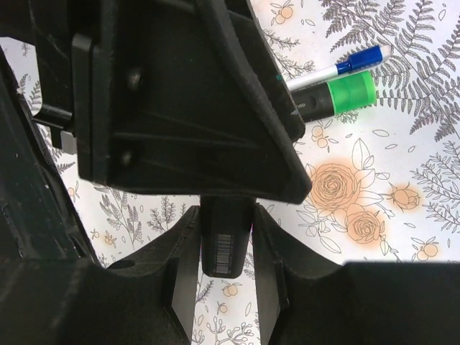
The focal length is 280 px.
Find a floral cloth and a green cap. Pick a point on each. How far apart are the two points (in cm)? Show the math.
Floral cloth: pixel (382, 162), depth ≈ 22.7 cm
Green cap: pixel (352, 91), depth ≈ 21.6 cm
Difference in the image plane ≈ 6.1 cm
Depth difference = 22.7 - 21.6 = 1.1 cm
Distance = √(difference in the image plane² + depth difference²) = √(6.1² + 1.1²) = 6.2 cm
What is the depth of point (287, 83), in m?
0.23
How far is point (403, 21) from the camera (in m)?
0.22
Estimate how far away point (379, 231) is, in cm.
22.8
